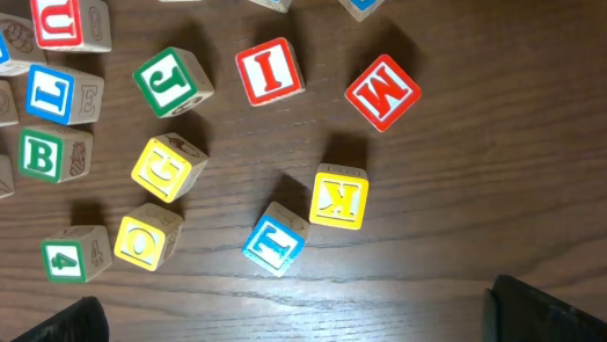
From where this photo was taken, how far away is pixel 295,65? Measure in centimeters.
21.1

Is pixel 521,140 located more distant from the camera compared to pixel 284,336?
no

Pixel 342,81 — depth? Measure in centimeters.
23.1

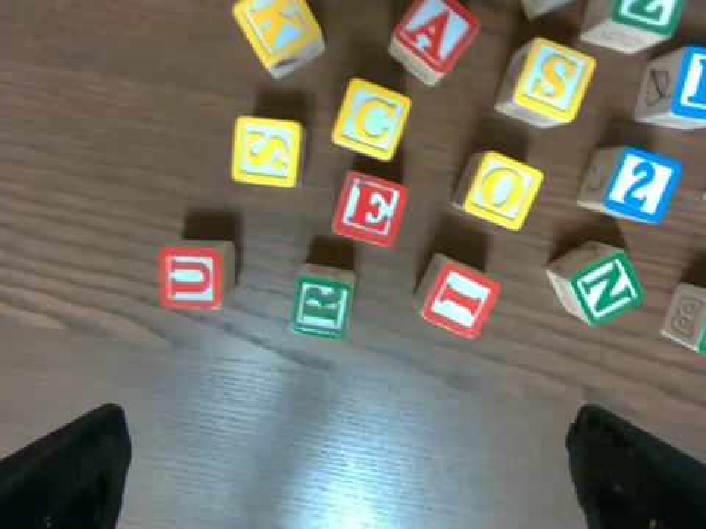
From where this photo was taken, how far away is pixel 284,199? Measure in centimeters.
25.6

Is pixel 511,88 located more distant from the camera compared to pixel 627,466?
yes

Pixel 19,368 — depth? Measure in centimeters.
27.3

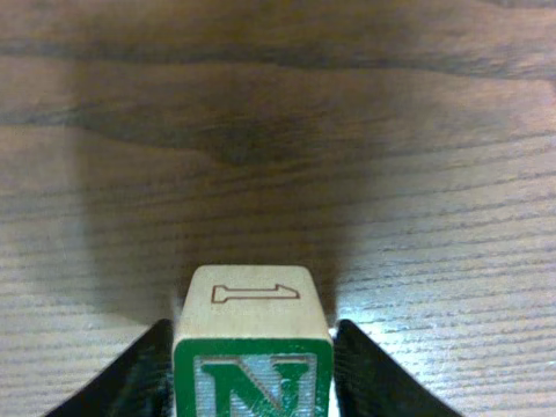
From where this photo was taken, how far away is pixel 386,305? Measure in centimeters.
10.2

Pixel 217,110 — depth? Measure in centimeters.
8.4

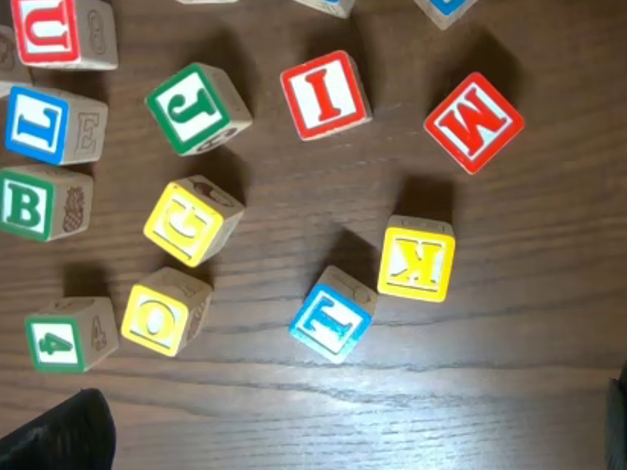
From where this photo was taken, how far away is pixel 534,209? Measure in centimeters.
22.4

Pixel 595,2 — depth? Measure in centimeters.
20.2

